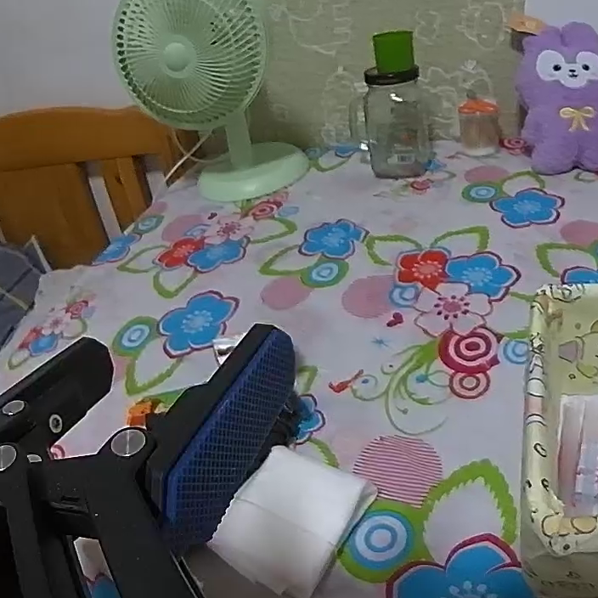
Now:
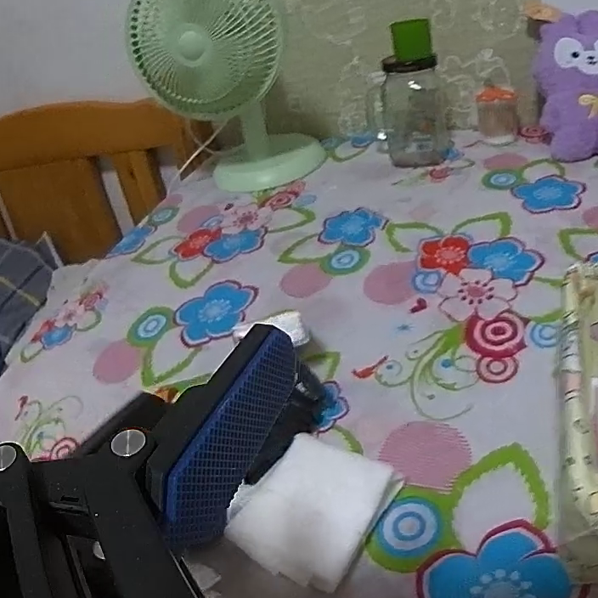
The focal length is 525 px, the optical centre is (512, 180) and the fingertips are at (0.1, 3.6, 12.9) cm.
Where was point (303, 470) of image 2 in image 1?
[280, 482]
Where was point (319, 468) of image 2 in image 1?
[295, 480]
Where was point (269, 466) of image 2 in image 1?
[248, 476]
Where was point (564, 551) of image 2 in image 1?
[526, 567]
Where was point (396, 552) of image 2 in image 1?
[367, 563]
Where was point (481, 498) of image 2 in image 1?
[450, 512]
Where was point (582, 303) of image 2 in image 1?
[549, 325]
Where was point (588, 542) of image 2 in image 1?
[545, 561]
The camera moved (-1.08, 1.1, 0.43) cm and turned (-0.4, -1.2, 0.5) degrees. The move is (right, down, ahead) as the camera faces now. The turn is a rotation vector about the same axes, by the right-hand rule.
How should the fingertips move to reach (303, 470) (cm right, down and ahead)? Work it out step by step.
Match in image 1: (280, 482)
Lens distortion: too large to triangulate
Depth by eye ≈ 24.1 cm
Right of the camera ≈ -11.5 cm
Down from the camera ≈ 16.0 cm
Offset = (right, down, depth) - fingertips = (-11.5, 16.0, 24.1) - (0.1, 3.6, 12.9) = (-11.6, 12.4, 11.2) cm
Would closing now pinch that exact spot? no
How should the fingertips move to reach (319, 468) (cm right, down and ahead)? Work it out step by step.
Match in image 1: (295, 480)
Lens distortion: too large to triangulate
Depth by eye ≈ 24.5 cm
Right of the camera ≈ -10.7 cm
Down from the camera ≈ 16.0 cm
Offset = (right, down, depth) - fingertips = (-10.7, 16.0, 24.5) - (0.1, 3.6, 12.9) = (-10.8, 12.4, 11.6) cm
Would closing now pinch that exact spot? no
